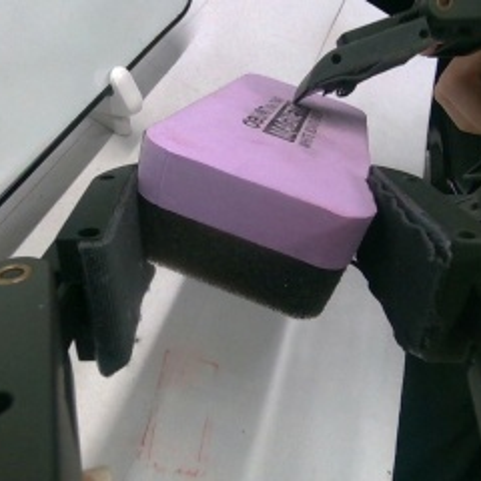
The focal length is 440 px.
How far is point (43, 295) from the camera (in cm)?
7.1
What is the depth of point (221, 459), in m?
0.168
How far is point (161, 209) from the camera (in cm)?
9.8
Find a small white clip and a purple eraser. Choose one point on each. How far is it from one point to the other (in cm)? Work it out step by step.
Small white clip: at (121, 105), depth ≈ 20.9 cm
Purple eraser: at (253, 163), depth ≈ 9.5 cm
Difference across the image ≈ 7.4 cm
Depth difference = 20.9 - 9.5 = 11.4 cm
Straight-line distance = √(difference across the image² + depth difference²) = √(7.4² + 11.4²) = 13.6 cm
